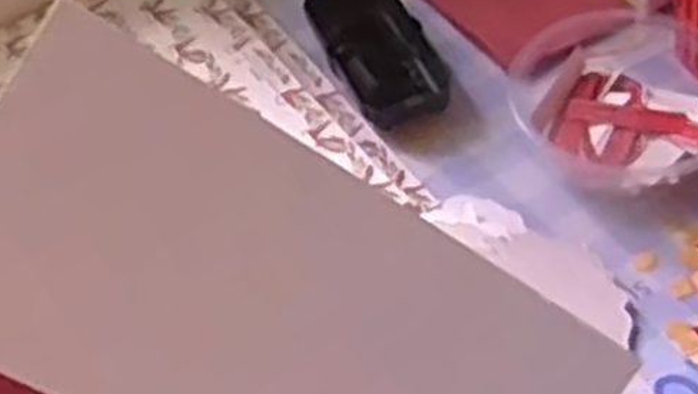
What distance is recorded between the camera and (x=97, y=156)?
0.270m

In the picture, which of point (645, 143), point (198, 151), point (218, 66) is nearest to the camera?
point (198, 151)

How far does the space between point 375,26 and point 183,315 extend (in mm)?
370

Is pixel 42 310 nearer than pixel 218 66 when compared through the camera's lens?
Yes

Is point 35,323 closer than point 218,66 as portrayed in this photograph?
Yes

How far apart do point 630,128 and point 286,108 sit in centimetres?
18.3

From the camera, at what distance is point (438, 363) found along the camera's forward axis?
0.287m

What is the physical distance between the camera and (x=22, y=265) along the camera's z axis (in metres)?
0.271

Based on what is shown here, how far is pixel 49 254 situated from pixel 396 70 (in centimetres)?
36.0

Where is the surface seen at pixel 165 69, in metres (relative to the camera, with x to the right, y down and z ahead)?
(-0.044, -0.031, 0.266)

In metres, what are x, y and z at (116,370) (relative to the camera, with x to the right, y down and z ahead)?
(-0.058, 0.044, 0.280)

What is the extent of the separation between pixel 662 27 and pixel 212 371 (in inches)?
15.95

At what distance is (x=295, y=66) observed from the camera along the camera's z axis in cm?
62.7

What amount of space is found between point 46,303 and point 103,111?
5.0 centimetres

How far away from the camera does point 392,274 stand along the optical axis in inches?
11.12

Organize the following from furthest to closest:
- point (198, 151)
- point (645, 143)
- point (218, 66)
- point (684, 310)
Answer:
1. point (218, 66)
2. point (645, 143)
3. point (684, 310)
4. point (198, 151)

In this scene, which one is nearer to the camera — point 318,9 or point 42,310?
point 42,310

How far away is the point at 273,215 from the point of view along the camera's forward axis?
0.279 m

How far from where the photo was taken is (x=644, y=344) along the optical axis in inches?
19.18

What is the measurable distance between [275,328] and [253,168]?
0.043 meters

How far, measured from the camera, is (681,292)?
19.89 inches

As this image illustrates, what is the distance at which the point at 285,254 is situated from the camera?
28.2cm

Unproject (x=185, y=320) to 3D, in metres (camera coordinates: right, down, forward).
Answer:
(-0.042, 0.031, 0.283)
